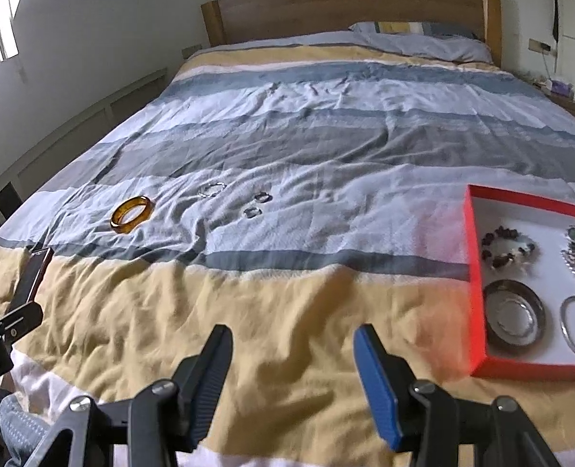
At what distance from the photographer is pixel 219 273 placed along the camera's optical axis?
0.957 ft

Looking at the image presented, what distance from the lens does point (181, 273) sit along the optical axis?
0.987 feet

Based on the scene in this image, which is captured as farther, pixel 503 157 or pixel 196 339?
pixel 503 157

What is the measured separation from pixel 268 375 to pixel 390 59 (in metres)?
1.329

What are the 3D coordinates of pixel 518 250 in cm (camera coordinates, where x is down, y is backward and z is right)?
(1.3, -23.7, 24.0)

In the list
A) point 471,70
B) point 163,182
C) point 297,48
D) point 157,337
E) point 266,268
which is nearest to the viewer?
point 157,337

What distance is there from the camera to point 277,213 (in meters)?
0.350

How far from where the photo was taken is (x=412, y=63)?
3.334 feet

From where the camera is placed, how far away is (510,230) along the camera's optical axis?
259 mm

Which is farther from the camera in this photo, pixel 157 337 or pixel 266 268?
pixel 266 268

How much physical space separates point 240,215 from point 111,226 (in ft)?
0.712

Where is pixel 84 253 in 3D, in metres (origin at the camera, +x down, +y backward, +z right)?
(0.025, -0.363, -0.304)

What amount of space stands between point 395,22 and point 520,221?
5.162ft

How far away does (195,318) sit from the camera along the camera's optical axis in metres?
0.252

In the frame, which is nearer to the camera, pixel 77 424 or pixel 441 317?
pixel 77 424

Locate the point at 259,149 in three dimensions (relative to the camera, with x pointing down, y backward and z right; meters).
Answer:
(-0.146, -0.493, -0.049)

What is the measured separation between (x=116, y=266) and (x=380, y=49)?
142.3cm

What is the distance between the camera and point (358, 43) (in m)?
1.192

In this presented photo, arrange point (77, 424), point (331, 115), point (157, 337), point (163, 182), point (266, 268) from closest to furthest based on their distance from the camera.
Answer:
1. point (77, 424)
2. point (157, 337)
3. point (266, 268)
4. point (163, 182)
5. point (331, 115)

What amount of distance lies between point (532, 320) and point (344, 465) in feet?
0.668

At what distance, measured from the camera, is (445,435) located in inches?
1.98

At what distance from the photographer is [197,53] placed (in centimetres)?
138.9

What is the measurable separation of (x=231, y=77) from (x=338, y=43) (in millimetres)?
558
